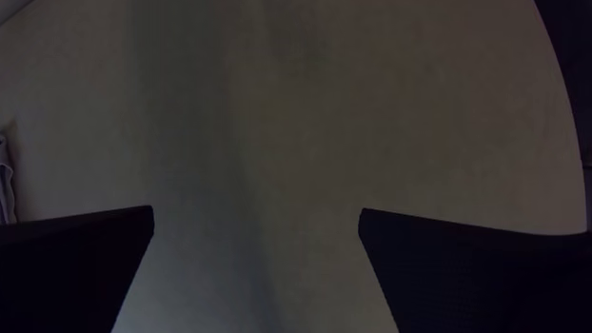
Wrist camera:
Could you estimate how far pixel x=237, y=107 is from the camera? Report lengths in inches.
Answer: ~10.3 in
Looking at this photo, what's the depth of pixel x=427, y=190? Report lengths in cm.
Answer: ~24.4 cm
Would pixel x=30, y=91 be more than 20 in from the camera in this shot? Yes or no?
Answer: No
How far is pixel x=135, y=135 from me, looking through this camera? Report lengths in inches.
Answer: ~10.8 in
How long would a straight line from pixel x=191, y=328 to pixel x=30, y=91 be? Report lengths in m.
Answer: ~0.332 m
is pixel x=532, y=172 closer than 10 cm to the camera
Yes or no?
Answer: No
